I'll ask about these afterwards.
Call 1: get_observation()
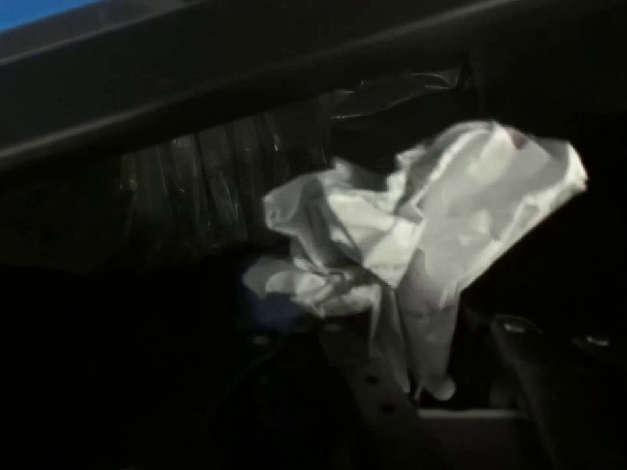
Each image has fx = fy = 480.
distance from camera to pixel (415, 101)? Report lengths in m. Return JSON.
{"estimate_m": 0.471}
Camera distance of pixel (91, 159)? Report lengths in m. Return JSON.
{"estimate_m": 0.105}
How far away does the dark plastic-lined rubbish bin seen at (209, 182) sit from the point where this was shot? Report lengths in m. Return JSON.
{"estimate_m": 0.466}
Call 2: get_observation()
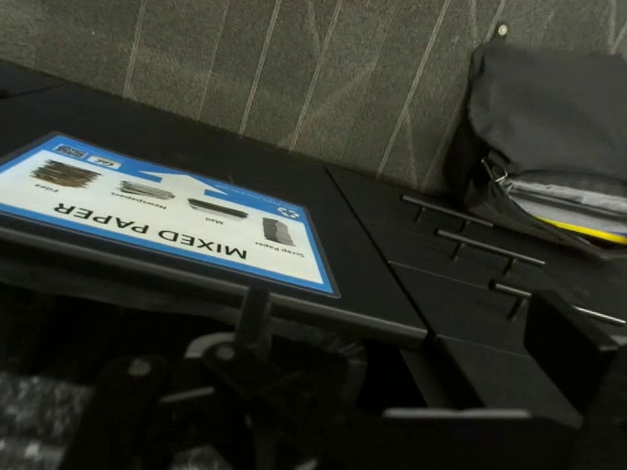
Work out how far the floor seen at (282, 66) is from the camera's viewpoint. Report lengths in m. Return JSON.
{"estimate_m": 0.943}
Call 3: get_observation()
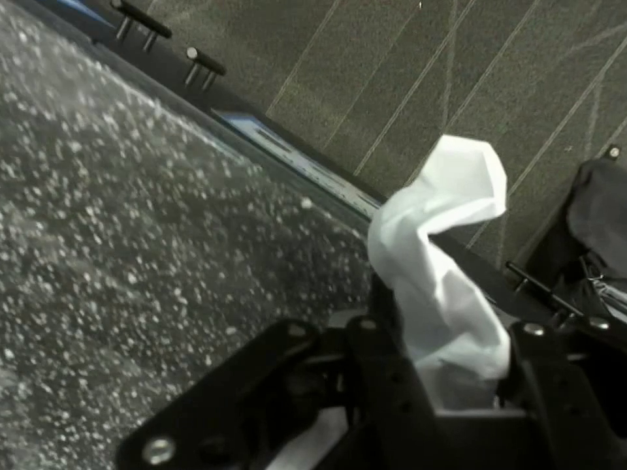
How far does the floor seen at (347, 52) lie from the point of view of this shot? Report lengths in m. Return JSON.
{"estimate_m": 1.000}
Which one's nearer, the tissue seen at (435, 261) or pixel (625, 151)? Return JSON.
{"estimate": "tissue seen at (435, 261)"}
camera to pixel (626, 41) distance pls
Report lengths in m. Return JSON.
{"estimate_m": 0.993}
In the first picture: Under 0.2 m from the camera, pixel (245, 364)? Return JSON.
{"estimate": true}
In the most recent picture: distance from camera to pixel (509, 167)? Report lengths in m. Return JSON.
{"estimate_m": 1.058}
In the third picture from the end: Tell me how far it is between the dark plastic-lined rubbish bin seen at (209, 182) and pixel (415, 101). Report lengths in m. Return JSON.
{"estimate_m": 0.216}
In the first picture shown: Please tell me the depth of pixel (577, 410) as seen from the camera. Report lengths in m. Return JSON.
{"estimate_m": 0.090}
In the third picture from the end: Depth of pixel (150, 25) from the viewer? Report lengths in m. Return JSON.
{"estimate_m": 0.095}
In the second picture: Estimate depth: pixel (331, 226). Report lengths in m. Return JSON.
{"estimate_m": 0.534}
